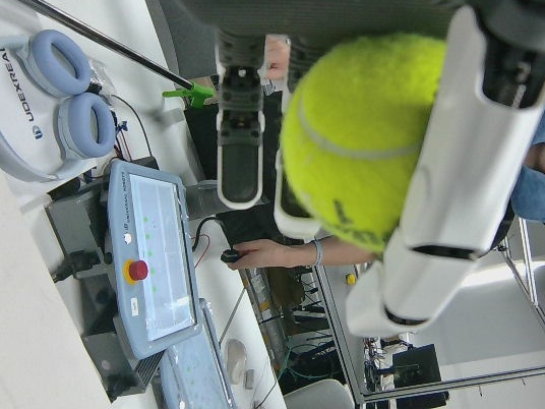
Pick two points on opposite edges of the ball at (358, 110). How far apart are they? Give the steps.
Real size ≈ 4.7 cm
Edge pixels: (324, 226), (381, 37)
Apparent size = sqrt((381 - 324)^2 + (226 - 37)^2) = 197 px
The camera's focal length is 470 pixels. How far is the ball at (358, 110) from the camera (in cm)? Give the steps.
Distance = focal length * real size / apparent size = 470 * 4.7 / 197 = 11.2 cm
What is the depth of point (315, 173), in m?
0.110
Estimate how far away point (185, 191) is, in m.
1.012
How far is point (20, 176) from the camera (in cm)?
58.6
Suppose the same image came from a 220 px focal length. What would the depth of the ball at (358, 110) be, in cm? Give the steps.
Distance = focal length * real size / apparent size = 220 * 4.7 / 197 = 5.2 cm
